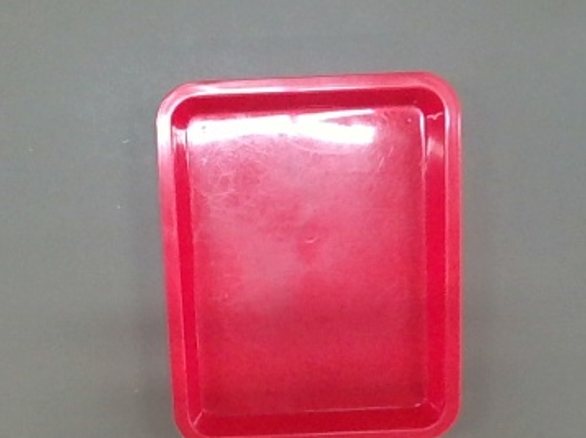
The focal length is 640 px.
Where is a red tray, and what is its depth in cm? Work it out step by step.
Pixel: (311, 276)
Edges: (165, 268), (462, 255)
Span in the image = √((462 - 165)² + (268 - 255)²) = 297 px
Actual span ≈ 26.7 cm
Depth = focal length × actual span / span in the image = 640 × 26.7 / 297 = 57.5 cm
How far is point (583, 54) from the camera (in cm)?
57.0
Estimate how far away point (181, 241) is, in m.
0.569
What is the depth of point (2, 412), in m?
0.618
